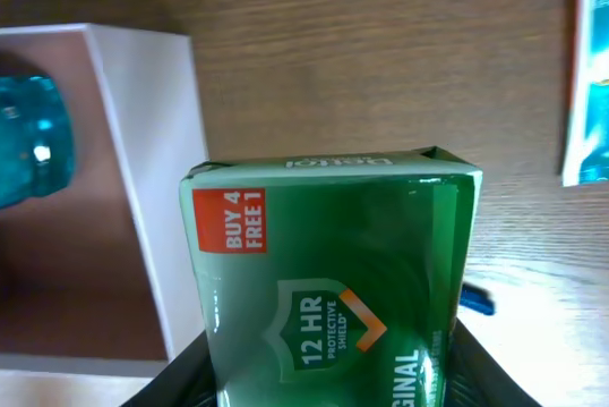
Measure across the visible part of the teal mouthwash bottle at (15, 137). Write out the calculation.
Actual size ≈ 7.8 cm
Opposite edges: (15, 77), (15, 203)
Size in the image = 203 − 77 = 126 px
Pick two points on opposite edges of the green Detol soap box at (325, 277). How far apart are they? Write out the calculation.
Actual size ≈ 4.9 cm
Opposite edges: (197, 277), (461, 277)
Size in the image = 461 − 197 = 264 px
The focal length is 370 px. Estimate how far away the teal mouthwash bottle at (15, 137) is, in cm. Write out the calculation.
Distance from the camera = focal length × actual size / size in the image = 370 × 7.8 / 126 = 22.9 cm
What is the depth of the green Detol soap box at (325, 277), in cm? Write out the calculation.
Distance from the camera = focal length × actual size / size in the image = 370 × 4.9 / 264 = 6.9 cm
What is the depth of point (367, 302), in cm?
6.8
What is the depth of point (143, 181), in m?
0.176
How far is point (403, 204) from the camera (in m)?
0.064
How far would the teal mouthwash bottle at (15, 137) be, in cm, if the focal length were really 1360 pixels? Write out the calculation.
Distance from the camera = focal length × actual size / size in the image = 1360 × 7.8 / 126 = 84.2 cm
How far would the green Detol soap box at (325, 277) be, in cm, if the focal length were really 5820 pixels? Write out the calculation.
Distance from the camera = focal length × actual size / size in the image = 5820 × 4.9 / 264 = 108.0 cm
